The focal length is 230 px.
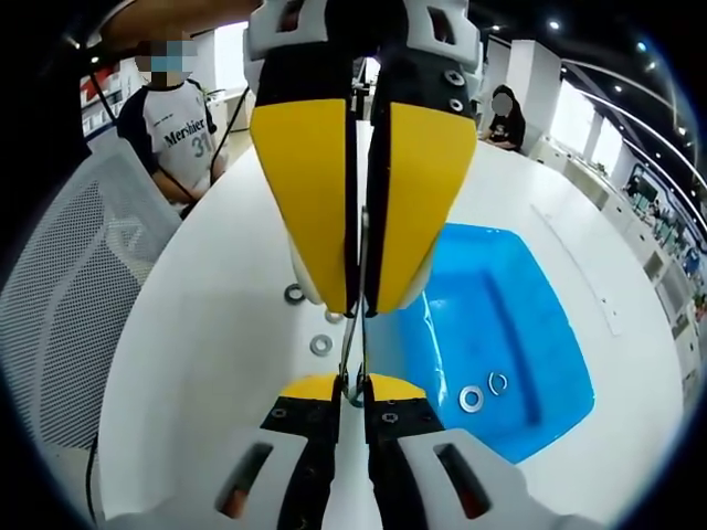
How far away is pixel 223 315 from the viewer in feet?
0.529

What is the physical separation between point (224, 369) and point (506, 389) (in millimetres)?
204

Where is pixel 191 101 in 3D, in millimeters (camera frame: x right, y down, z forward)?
(-543, -554, 465)

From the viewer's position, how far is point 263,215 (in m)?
0.251

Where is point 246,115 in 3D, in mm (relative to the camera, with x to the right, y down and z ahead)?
(-1845, -2587, 2972)

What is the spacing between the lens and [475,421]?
117mm

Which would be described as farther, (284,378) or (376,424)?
(284,378)

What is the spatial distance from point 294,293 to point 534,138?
2461 mm

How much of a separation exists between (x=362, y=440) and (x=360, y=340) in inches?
2.74

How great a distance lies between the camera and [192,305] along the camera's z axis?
0.162 meters

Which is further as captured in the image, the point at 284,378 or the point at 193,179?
the point at 193,179

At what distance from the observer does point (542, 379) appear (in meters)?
0.122

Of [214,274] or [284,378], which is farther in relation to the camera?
[214,274]

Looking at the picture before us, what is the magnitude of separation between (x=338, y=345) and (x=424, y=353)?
0.061 metres

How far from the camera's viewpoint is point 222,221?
0.241 m

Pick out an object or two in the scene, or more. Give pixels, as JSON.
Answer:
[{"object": "tweezers", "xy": [351, 332]}]

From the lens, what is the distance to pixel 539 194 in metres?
0.402

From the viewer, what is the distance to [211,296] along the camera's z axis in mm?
171
